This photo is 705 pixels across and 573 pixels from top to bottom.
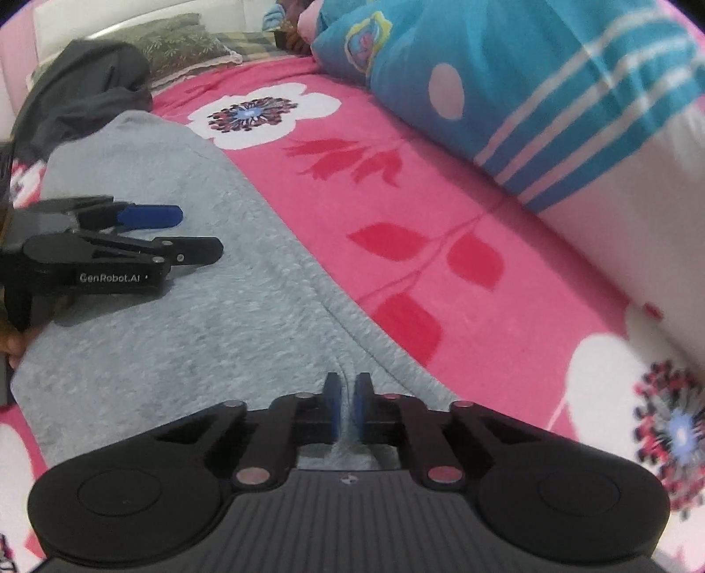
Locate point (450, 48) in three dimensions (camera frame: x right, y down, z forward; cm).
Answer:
(9.4, -23.5, 22.8)

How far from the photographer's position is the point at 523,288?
22.3 cm

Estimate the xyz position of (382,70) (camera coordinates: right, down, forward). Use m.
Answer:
(0.045, -0.314, 0.366)

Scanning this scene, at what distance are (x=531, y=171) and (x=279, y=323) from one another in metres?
0.224

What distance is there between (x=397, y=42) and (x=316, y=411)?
1.469 ft

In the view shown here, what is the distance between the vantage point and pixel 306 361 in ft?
0.504

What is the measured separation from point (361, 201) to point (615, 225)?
0.210 m

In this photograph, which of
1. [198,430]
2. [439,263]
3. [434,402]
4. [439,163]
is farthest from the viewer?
[439,163]

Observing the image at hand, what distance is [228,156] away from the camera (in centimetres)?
33.5

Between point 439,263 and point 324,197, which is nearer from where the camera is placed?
point 439,263

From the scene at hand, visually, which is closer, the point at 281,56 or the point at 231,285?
the point at 231,285

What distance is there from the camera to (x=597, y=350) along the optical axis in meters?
0.189

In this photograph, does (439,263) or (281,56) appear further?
(281,56)

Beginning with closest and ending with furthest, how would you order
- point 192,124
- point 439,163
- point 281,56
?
point 439,163 → point 192,124 → point 281,56

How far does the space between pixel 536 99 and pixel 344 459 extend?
26.0 centimetres

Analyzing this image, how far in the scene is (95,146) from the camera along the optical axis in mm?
309

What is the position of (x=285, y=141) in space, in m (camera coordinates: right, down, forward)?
(-0.074, -0.188, 0.351)

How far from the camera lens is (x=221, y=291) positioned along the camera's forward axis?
0.195m

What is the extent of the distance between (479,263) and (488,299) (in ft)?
0.110

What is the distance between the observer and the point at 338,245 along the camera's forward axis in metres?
0.242

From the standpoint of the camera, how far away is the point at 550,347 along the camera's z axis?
0.635ft

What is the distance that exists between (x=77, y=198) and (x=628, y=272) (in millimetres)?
444

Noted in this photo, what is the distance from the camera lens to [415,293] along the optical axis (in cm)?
21.9
